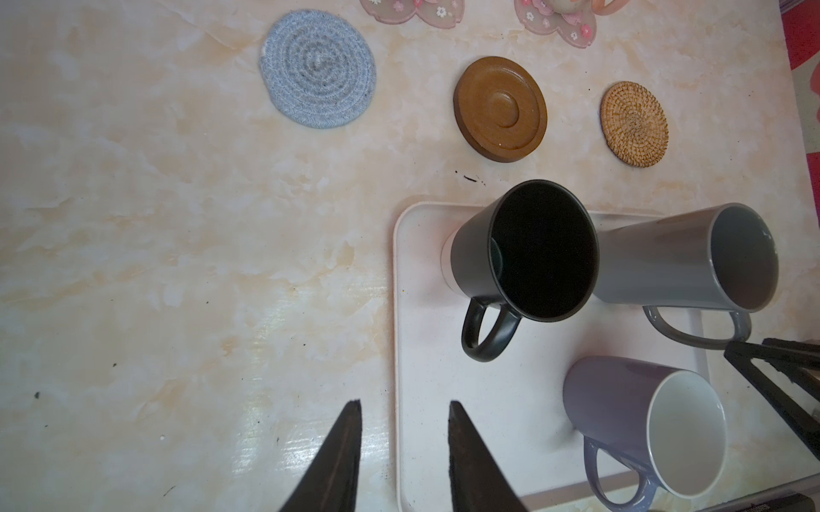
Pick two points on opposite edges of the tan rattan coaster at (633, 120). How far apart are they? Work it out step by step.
True size ≈ 10.7 cm
Opposite edges: (620, 82), (647, 166)
Apparent size = √((647 − 620)² + (166 − 82)²) = 88 px
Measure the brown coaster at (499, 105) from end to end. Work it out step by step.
True size ≈ 10.8 cm
Opposite edges: (469, 66), (530, 152)
Apparent size = √((530 − 469)² + (152 − 66)²) = 105 px
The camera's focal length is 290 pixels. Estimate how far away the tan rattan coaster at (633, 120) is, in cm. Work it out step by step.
Distance = focal length × true size / apparent size = 290 × 10.7 / 88 = 35.3 cm
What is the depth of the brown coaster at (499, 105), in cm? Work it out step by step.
Distance = focal length × true size / apparent size = 290 × 10.8 / 105 = 29.8 cm
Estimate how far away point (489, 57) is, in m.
0.313
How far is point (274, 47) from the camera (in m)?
0.259
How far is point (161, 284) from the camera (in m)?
0.222
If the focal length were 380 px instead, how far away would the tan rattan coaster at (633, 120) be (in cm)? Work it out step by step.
Distance = focal length × true size / apparent size = 380 × 10.7 / 88 = 46.2 cm
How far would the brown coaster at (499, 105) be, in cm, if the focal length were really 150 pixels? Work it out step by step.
Distance = focal length × true size / apparent size = 150 × 10.8 / 105 = 15.4 cm
